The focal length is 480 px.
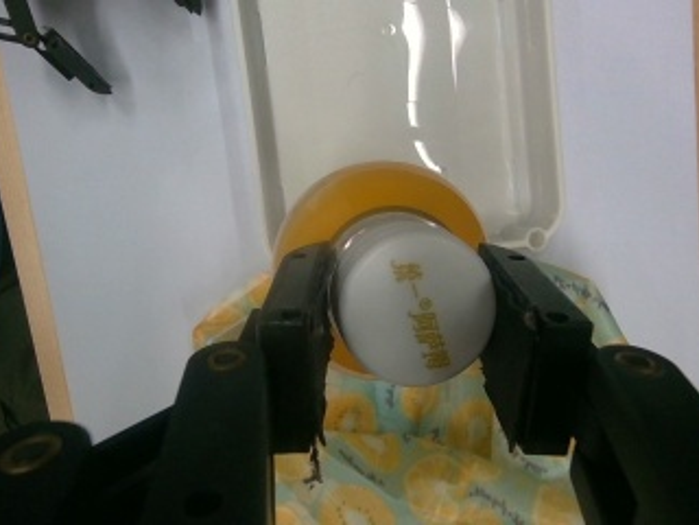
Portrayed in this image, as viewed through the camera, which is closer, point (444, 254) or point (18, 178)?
point (444, 254)

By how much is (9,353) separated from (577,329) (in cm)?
42.6

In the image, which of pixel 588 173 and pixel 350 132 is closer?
pixel 350 132

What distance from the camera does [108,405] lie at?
0.33m

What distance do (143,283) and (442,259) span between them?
11.09 inches

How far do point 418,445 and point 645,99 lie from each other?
12.50 inches

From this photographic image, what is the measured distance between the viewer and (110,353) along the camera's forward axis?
323 mm

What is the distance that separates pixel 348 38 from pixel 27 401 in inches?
14.90

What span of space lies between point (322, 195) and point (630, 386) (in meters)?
0.09

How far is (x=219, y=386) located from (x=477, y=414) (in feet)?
1.02

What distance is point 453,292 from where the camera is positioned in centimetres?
8.9

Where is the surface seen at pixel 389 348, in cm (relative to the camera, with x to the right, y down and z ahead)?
(0.8, 1.6, 9.0)

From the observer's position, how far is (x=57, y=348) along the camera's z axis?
1.054 feet

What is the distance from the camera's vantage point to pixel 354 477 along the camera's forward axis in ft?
0.95

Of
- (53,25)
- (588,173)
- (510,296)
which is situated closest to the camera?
(510,296)

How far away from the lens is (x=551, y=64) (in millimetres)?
312

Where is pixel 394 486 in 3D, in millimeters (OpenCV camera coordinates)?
(28, 137, 290)

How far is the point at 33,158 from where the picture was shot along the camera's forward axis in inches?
11.97

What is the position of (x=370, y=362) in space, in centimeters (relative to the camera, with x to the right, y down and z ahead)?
(0.4, 1.9, 9.1)

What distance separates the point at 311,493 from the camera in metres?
0.29

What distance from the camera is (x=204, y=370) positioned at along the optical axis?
0.226 feet

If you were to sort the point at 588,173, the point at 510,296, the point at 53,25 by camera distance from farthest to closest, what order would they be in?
the point at 588,173 > the point at 53,25 > the point at 510,296

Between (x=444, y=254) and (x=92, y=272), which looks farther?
(x=92, y=272)
